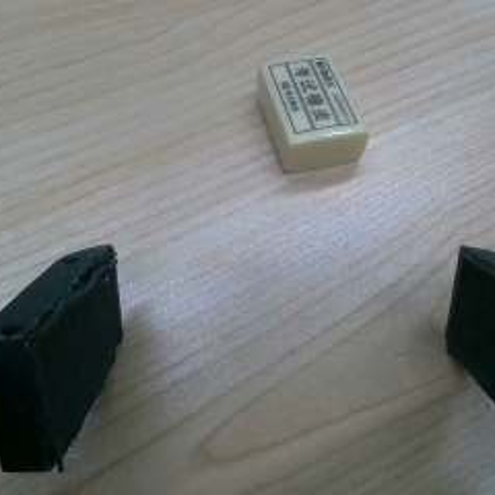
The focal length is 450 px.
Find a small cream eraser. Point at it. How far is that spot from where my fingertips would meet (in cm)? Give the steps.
Where the fingertips would meet: at (279, 277), depth ≈ 11.4 cm
Small cream eraser: at (318, 128), depth ≈ 11.8 cm
Ahead = object depth - fingertip depth = 11.8 - 11.4 = 0.4 cm
Right of the fingertips ≈ 1.1 cm
Down from the fingertips ≈ -3.9 cm
Straight-line distance = √(ahead² + right² + down²) = √(0.4² + 1.1² + (-3.9)²) = 4.1 cm
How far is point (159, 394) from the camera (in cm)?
9.8
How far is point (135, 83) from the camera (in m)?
0.144
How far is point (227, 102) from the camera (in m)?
0.140
